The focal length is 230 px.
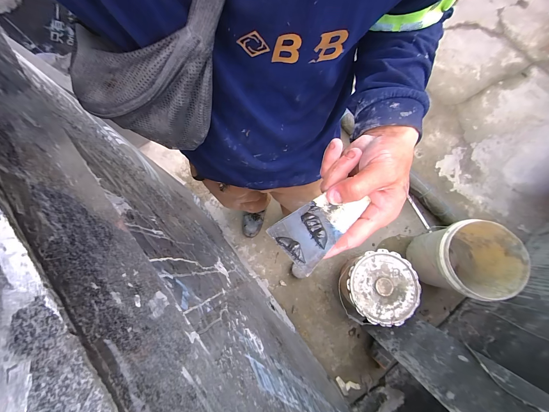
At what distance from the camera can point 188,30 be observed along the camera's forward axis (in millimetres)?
187

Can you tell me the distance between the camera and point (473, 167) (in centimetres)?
134.0

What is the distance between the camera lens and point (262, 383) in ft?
1.216

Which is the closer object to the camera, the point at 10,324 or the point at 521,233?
the point at 10,324

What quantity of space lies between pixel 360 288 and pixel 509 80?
5.699ft

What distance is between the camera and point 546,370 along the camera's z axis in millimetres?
661

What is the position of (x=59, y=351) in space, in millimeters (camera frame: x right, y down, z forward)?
(-106, 72, 116)

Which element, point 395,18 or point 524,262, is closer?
point 395,18

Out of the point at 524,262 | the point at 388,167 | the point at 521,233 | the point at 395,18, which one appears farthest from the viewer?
the point at 521,233

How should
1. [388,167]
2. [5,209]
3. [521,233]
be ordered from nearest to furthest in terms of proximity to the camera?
1. [5,209]
2. [388,167]
3. [521,233]

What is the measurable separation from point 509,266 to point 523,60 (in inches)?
62.21

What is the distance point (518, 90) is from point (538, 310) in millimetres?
1584

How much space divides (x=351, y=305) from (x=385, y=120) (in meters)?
1.036

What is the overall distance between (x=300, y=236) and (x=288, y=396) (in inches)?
15.26

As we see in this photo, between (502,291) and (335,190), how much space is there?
1.025 meters

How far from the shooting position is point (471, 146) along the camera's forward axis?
1.377 metres

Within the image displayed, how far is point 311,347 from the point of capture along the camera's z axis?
44.10 inches

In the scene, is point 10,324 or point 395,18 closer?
point 10,324

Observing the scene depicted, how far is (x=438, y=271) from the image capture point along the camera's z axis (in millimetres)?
917

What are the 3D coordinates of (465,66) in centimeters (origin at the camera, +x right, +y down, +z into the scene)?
(130.3, -95.1, 160.3)

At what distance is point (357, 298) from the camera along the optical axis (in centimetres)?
98.5

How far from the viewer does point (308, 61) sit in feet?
0.737

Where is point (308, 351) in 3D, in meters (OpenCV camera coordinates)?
(0.151, 0.646, 1.043)
